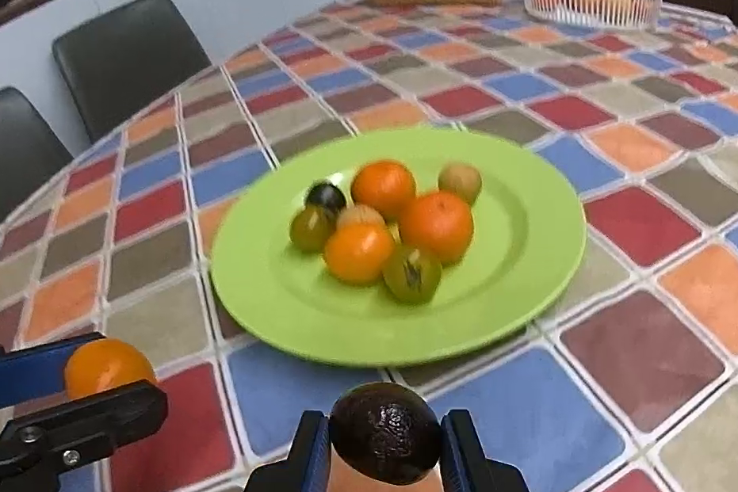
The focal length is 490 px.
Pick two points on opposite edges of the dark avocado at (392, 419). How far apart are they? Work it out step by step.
True span ≈ 2.4 cm
Edges: (366, 477), (407, 387)
Span in pixels = √((407 − 366)² + (477 − 387)²) = 99 px
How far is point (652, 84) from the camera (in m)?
0.443
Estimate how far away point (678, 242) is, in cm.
26.2
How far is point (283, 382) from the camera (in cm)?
22.7
